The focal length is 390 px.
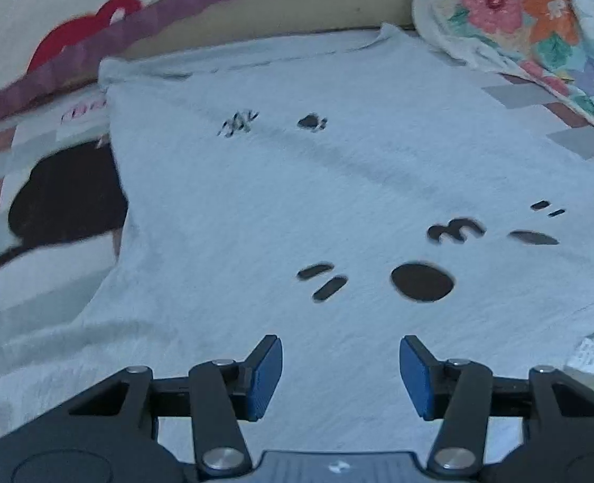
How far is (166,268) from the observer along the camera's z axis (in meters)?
0.291

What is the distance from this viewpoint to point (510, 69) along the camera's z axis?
57.7cm

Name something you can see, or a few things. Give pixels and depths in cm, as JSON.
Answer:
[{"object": "pale blue-grey T-shirt", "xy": [333, 190], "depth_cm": 35.3}]

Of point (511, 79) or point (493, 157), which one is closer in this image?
point (493, 157)

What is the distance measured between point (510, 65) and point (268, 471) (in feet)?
2.411

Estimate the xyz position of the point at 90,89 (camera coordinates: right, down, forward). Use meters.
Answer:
(-0.311, -0.224, 0.499)

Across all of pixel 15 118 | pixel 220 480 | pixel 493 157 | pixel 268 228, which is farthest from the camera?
pixel 15 118

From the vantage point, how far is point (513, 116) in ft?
1.548

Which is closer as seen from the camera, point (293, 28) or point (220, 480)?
point (220, 480)

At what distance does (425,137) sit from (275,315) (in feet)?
0.909

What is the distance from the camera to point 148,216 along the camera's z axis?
12.93 inches

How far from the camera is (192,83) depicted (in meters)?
0.491

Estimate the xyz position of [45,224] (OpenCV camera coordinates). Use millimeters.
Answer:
(-245, -18, 327)

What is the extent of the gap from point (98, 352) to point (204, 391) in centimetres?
20.7

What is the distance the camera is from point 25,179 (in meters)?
0.372

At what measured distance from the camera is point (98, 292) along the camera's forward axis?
0.277 metres

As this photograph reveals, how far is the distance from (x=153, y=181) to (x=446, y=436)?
349 millimetres

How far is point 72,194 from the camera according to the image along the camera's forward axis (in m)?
0.353
